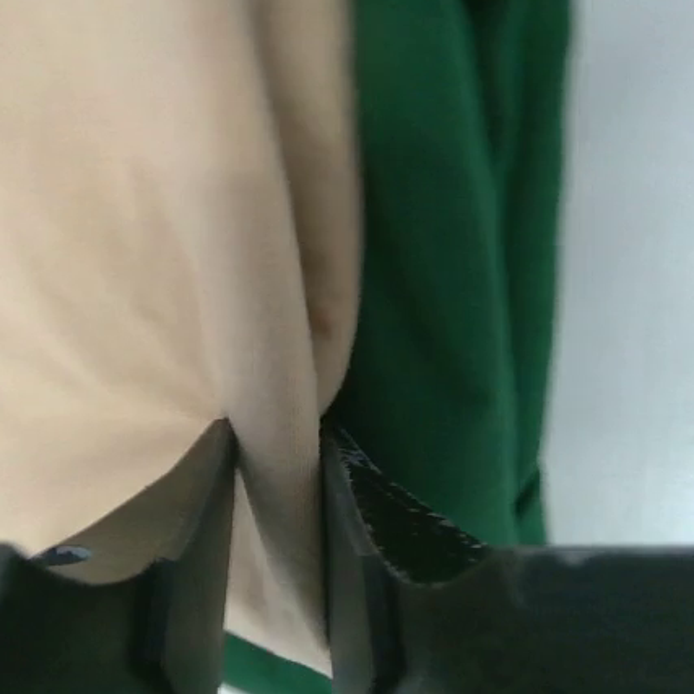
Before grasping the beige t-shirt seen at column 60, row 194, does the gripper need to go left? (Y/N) Y
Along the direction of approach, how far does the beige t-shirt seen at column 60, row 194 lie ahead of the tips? 52 millimeters
